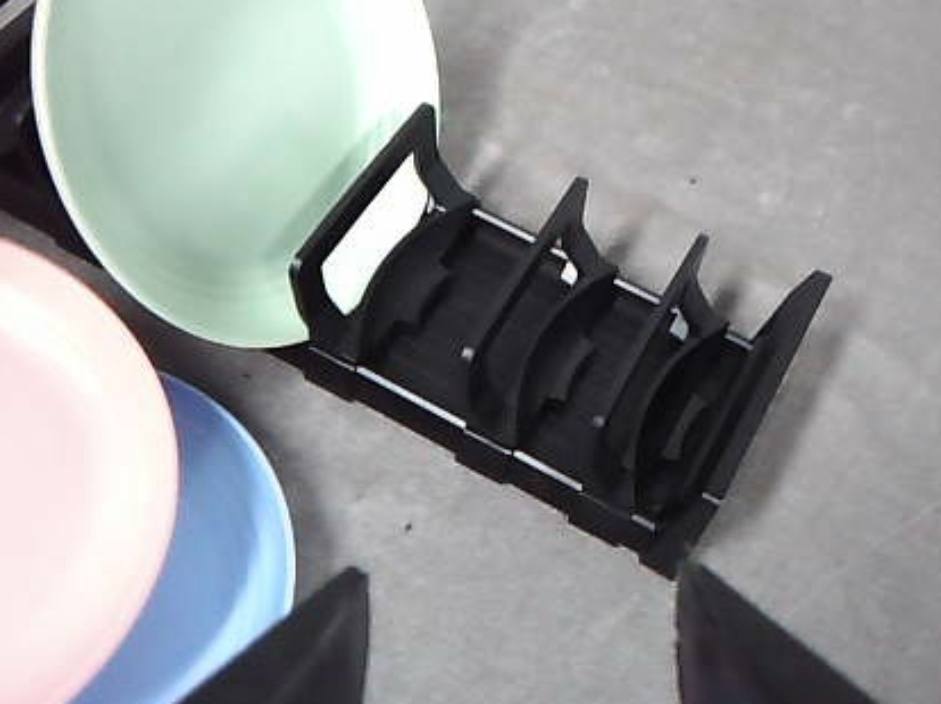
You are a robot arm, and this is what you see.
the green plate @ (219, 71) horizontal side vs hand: left
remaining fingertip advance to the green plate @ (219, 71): 13 inches
